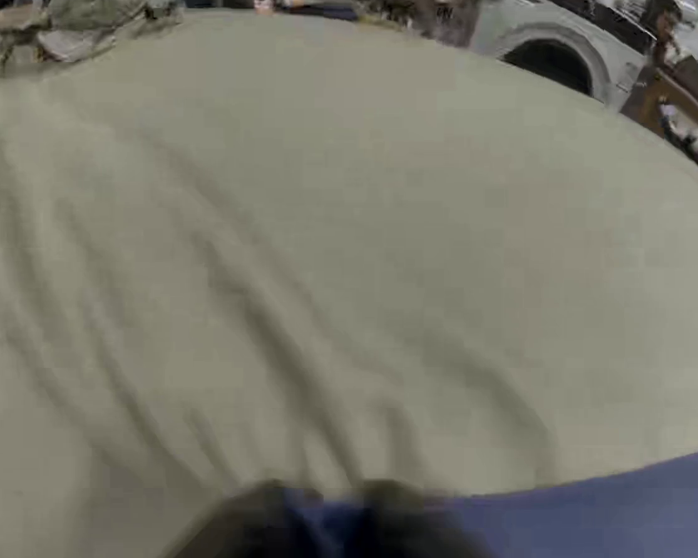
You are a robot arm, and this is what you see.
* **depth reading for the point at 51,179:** 162 mm.
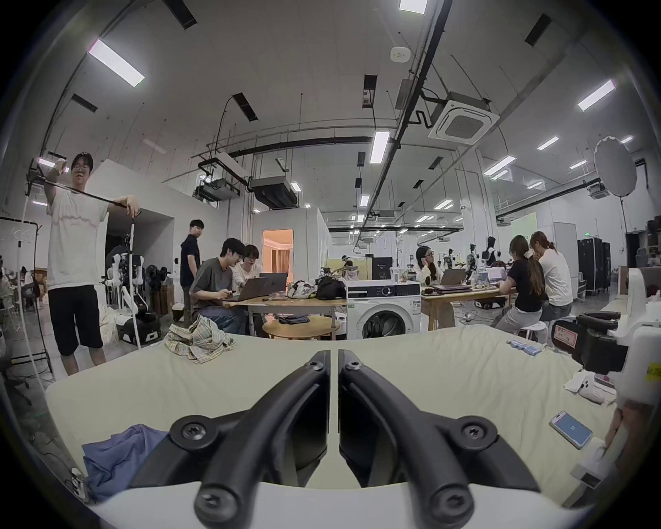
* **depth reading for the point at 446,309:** 1892 mm.
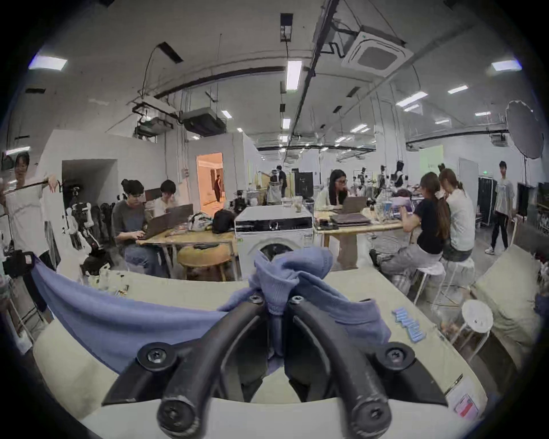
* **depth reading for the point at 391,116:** 4291 mm.
